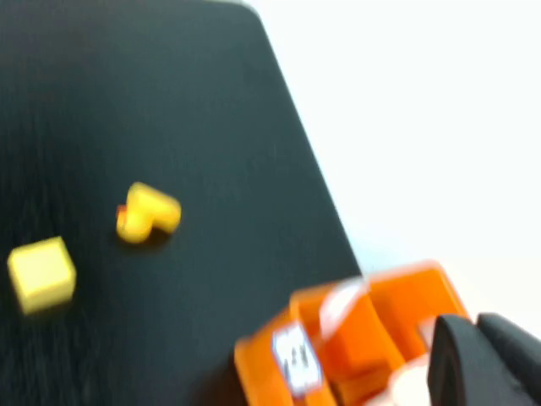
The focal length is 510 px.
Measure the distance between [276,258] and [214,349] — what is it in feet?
0.362

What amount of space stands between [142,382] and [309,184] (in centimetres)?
26.8

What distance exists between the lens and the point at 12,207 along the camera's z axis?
42.5 cm

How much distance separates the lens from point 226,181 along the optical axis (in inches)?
20.44

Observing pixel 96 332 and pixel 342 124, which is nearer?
pixel 96 332

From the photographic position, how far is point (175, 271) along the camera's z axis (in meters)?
0.456

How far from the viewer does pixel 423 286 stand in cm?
41.1

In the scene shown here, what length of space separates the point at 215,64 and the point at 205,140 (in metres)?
0.110

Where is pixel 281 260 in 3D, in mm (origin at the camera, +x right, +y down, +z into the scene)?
(13, 45, 503)

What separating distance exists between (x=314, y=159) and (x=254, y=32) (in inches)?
7.38

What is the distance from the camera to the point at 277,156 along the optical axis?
560mm

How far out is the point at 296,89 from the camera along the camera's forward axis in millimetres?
654

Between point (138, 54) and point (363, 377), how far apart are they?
0.396m

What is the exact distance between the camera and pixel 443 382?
0.357 feet

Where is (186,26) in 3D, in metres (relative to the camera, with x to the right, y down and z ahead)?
(-0.096, -0.217, 0.598)

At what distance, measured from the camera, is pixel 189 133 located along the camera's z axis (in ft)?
1.735

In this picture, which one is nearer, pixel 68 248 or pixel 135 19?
pixel 68 248

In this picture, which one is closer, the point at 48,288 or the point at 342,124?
the point at 48,288

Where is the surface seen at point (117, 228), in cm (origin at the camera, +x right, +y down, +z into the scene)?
(-13.3, 1.3, 45.2)

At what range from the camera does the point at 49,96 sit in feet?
1.592

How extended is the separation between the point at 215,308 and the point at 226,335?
0.083 feet
